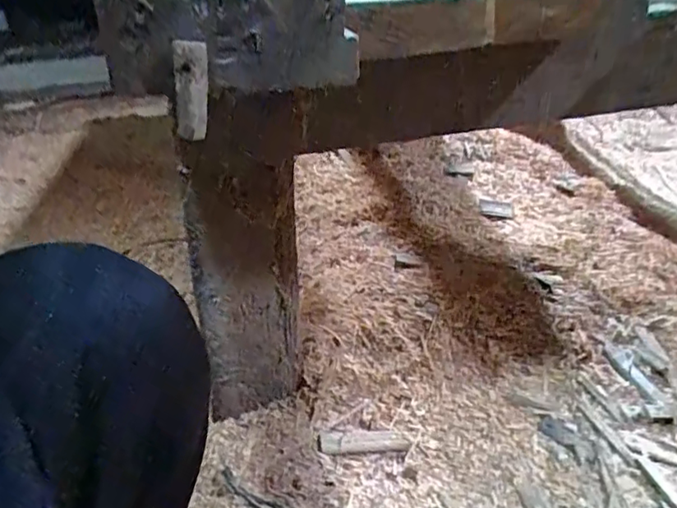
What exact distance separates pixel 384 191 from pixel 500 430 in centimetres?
54.7

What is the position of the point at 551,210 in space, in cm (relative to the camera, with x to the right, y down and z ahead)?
(41.1, -8.5, 112.4)

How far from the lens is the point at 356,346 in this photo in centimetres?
74.1

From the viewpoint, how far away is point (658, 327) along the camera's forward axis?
2.685ft

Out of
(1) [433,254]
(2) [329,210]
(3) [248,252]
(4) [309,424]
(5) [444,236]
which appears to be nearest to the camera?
(3) [248,252]

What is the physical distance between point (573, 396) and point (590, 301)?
0.561ft

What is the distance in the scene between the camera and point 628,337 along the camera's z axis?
814 mm

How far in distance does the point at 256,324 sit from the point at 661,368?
21.25 inches

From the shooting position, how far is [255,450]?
0.68 m

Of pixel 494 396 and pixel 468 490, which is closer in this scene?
pixel 468 490

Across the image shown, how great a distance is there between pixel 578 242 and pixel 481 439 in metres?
0.45

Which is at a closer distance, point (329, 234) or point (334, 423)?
point (334, 423)

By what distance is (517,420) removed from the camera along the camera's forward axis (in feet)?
2.34

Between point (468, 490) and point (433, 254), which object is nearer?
point (468, 490)

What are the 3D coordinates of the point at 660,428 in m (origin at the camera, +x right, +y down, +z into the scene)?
(0.396, 0.215, 0.717)

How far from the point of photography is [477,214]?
108.4 centimetres

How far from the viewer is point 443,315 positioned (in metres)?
0.78

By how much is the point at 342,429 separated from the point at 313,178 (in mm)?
684

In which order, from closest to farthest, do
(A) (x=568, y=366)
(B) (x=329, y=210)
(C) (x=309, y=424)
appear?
1. (C) (x=309, y=424)
2. (A) (x=568, y=366)
3. (B) (x=329, y=210)

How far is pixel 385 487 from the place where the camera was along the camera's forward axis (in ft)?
2.10

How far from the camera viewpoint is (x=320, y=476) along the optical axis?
0.64m

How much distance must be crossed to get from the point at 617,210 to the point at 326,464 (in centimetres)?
78.1

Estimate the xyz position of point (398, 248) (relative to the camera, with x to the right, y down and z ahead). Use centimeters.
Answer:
(9.5, -0.8, 91.7)
